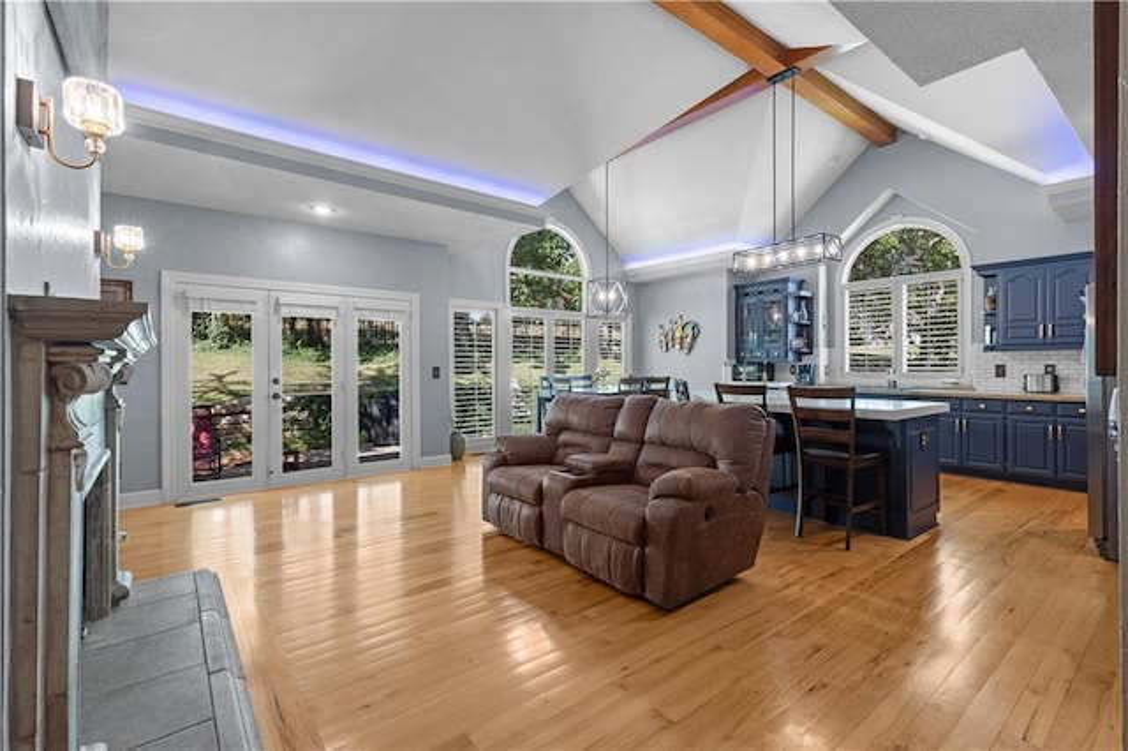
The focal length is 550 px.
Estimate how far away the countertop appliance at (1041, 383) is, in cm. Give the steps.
Edge pixels: (1023, 383), (1058, 383)
Real span ~ 37.1 cm
Span in the image = 1058 - 1023 = 35 px
Distance from the camera = focal length * real span / span in the image = 550 * 37.1 / 35 = 583.0 cm
